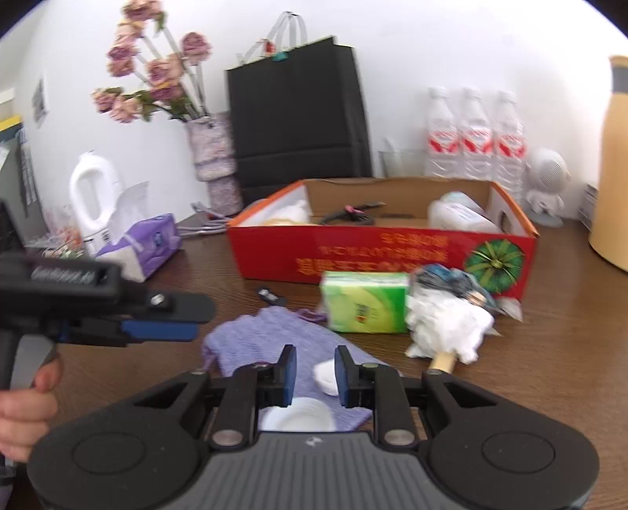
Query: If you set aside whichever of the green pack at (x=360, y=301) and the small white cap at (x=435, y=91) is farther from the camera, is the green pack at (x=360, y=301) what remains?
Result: Yes
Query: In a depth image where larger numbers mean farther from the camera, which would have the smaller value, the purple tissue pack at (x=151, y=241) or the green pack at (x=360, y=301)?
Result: The green pack
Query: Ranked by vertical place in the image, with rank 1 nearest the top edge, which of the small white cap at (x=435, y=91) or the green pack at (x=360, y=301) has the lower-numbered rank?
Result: The small white cap
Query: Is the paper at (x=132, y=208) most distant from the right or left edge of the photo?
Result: Right
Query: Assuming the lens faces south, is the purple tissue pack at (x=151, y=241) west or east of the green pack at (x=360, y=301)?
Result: East
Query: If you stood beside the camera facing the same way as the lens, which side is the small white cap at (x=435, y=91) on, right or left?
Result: Right
